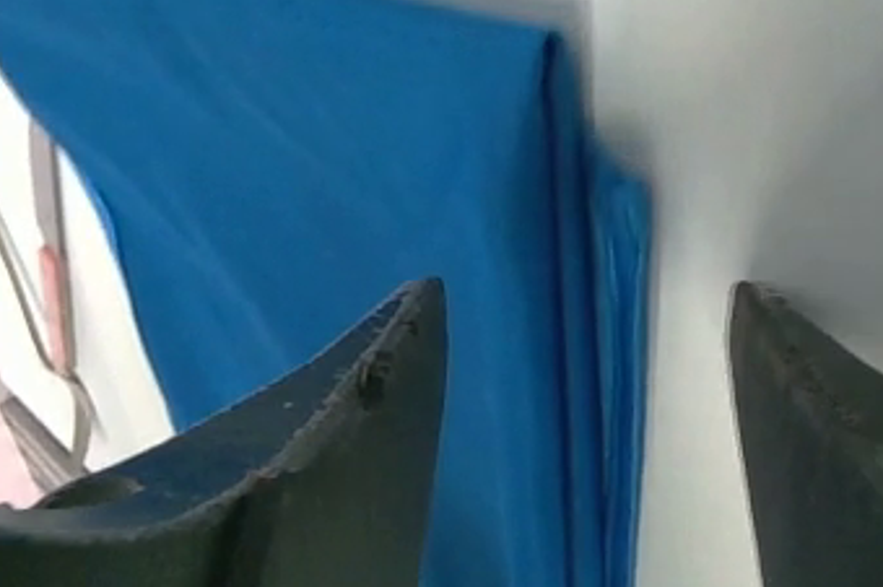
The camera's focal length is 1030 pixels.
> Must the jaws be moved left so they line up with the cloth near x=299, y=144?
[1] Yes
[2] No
[1]
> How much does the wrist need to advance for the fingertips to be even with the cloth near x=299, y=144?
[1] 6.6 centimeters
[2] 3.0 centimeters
[1]
